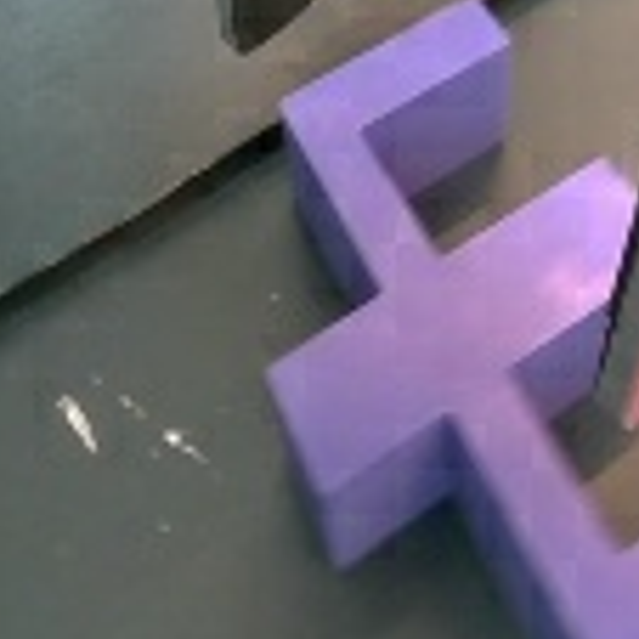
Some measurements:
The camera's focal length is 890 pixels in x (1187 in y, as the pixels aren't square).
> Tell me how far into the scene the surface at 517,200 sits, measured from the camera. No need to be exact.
11 inches from the camera.
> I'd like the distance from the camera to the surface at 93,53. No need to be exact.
It's 11 inches away.
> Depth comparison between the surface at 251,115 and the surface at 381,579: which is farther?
The surface at 251,115 sits farther back.
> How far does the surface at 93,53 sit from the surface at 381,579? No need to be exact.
Approximately 6 inches.
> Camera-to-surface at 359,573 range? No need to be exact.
That's 9 inches.
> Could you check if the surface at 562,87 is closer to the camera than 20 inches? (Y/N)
Y
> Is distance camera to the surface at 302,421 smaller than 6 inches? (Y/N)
N
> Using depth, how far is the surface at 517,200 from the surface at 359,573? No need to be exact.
Approximately 4 inches.
